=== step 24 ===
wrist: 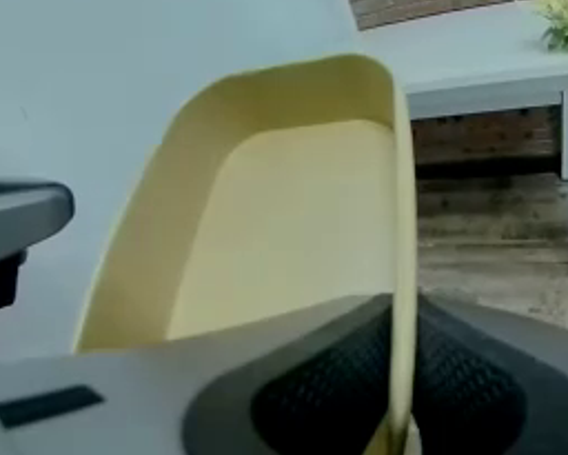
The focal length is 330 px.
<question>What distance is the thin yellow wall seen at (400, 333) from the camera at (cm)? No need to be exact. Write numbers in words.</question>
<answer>Ten centimetres.</answer>
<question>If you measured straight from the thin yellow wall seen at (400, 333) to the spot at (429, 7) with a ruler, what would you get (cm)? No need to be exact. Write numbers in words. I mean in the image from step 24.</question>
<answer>One hundred twenty-two centimetres.</answer>
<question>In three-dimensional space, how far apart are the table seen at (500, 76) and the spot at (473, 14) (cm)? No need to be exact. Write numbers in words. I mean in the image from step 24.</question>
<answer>Fifty-two centimetres.</answer>
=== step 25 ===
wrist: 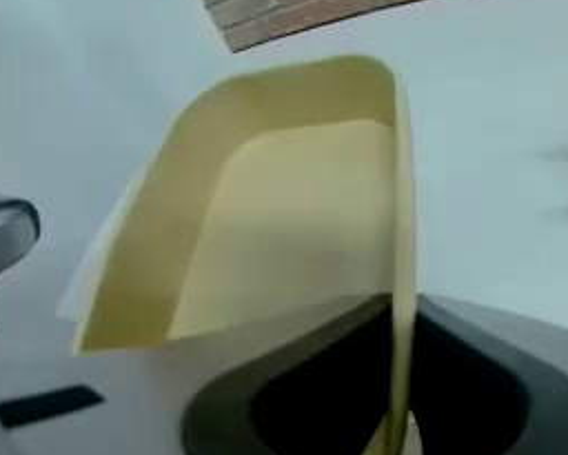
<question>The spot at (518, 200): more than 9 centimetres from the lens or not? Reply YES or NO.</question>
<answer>YES.</answer>
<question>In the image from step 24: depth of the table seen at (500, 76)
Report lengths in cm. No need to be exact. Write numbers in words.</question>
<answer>Forty-eight centimetres.</answer>
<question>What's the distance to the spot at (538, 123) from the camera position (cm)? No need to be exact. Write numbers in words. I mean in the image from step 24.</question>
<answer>Ninety-eight centimetres.</answer>
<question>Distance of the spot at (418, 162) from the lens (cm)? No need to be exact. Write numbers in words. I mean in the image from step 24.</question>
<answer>One hundred forty-four centimetres.</answer>
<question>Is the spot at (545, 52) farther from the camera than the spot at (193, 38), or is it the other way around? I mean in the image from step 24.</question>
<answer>The spot at (193, 38).</answer>
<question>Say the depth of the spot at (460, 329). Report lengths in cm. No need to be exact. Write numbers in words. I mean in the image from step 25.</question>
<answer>Eight centimetres.</answer>
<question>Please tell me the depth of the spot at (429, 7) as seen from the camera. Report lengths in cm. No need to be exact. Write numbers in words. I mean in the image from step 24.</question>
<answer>Ninety-two centimetres.</answer>
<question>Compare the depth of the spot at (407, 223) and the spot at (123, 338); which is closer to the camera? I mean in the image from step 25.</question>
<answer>The spot at (407, 223).</answer>
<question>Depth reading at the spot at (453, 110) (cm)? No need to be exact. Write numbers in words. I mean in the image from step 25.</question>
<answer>Twenty-nine centimetres.</answer>
